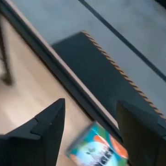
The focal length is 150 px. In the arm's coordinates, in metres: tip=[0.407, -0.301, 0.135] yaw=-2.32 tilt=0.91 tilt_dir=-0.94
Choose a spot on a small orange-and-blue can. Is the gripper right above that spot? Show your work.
Small orange-and-blue can: at (97, 149)
Spot straight below the gripper: (62, 142)
Gap right in the image: about 0.034 m
Gap up in the image: about -0.018 m
Image right, in the arm's axes = (cos(yaw), sin(yaw)) = (cos(-2.32), sin(-2.32)) = (-0.681, -0.732)
Image up, in the arm's axes = (-sin(yaw), cos(yaw)) = (0.732, -0.681)
Move = gap right * image right + gap up * image up = 0.034 * (-0.681, -0.732) + (-0.018) * (0.732, -0.681) = (-0.036, -0.013) m
Target = tip + move = (0.407, -0.301) + (-0.036, -0.013) = (0.371, -0.314) m
Length of the move = sqrt((-0.036)^2 + (-0.013)^2) = 0.038 m
Lined up (within 0.02 m)? 0.038 >= 0.02, so no
